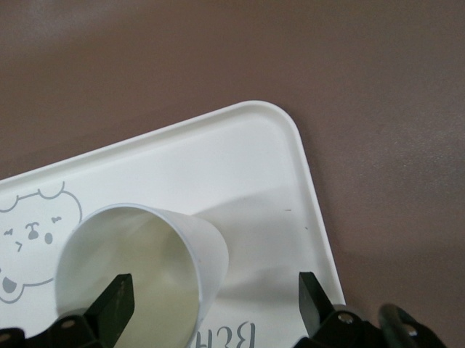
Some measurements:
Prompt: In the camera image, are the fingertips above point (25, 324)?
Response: Yes.

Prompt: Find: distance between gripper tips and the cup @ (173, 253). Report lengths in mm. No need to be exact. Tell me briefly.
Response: Something like 51 millimetres.

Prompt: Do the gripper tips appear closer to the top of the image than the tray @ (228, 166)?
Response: No.

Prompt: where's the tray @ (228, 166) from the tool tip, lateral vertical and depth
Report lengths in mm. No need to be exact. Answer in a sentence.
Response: Move 7 millimetres right, 61 millimetres up and 48 millimetres forward.

